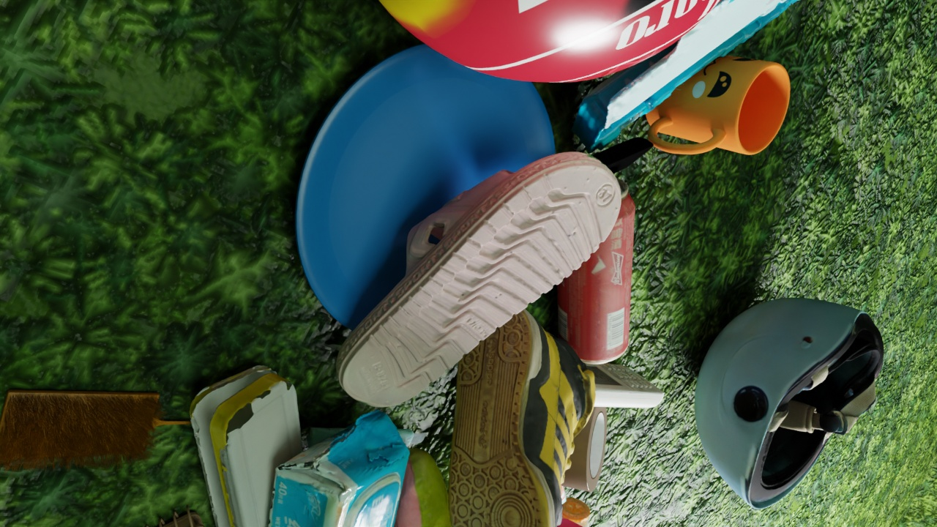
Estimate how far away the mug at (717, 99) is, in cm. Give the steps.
Edge pixels: (646, 114), (786, 114)
Actual span across the line of sight ≈ 12.4 cm
Apparent span = 786 - 646 = 140 px
Focal length ≈ 670 px
Distance from the camera = focal length * actual span / apparent span = 670 * 12.4 / 140 = 59.3 cm
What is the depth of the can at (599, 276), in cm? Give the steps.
Edge pixels: (620, 181), (610, 362)
Actual span across the line of sight ≈ 16.4 cm
Apparent span = sqrt((620 - 610)^2 + (362 - 181)^2) = 181 px
Distance from the camera = focal length * actual span / apparent span = 670 * 16.4 / 181 = 60.7 cm
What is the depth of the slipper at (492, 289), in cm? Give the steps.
Edge pixels: (340, 386), (611, 171)
Actual span across the line of sight ≈ 24.6 cm
Apparent span = sqrt((611 - 340)^2 + (386 - 171)^2) = 346 px
Distance from the camera = focal length * actual span / apparent span = 670 * 24.6 / 346 = 47.6 cm
